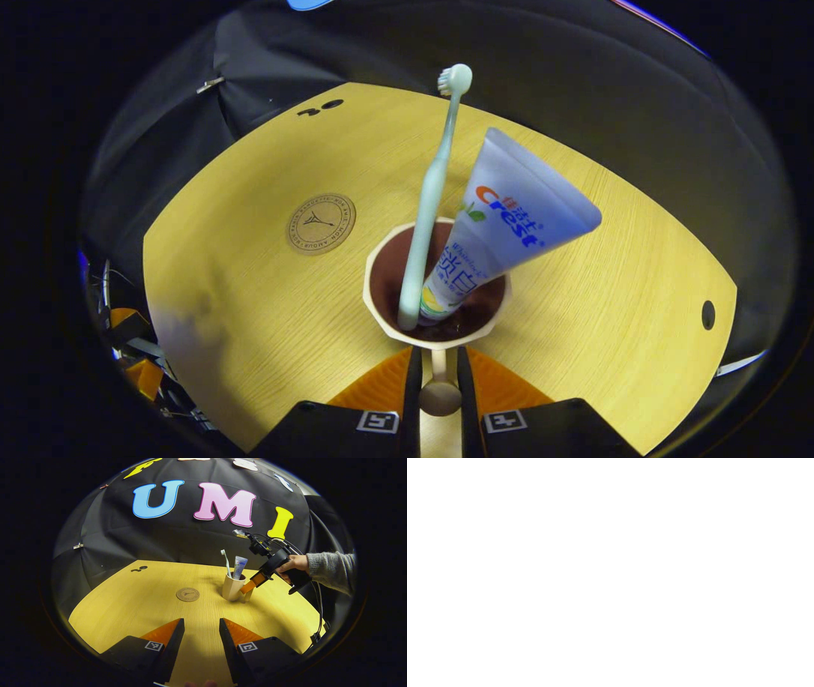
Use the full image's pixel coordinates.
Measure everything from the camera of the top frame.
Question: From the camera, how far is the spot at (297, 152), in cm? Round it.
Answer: Depth: 38 cm.

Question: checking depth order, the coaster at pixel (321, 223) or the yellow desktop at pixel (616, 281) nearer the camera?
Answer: It looks like the yellow desktop is nearer.

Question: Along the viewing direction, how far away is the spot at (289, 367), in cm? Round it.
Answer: I'd say 18 cm.

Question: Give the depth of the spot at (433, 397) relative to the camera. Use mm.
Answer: The depth is 90 mm.

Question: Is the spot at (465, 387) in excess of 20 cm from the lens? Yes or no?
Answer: No

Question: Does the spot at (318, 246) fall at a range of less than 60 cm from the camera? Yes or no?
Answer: Yes

